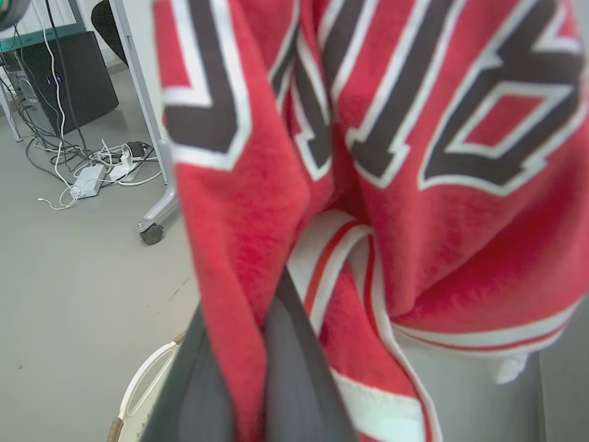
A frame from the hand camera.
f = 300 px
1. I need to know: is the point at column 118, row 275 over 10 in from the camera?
Yes
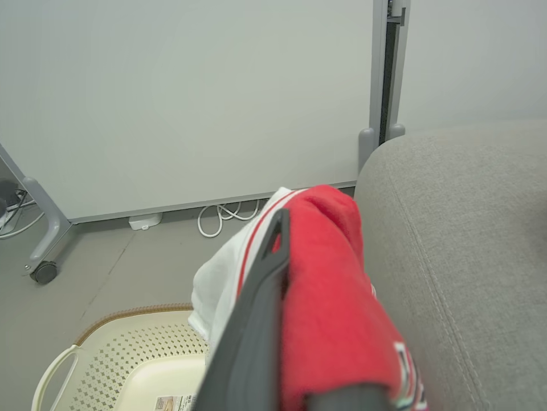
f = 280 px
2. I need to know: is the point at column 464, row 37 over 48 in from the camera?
No
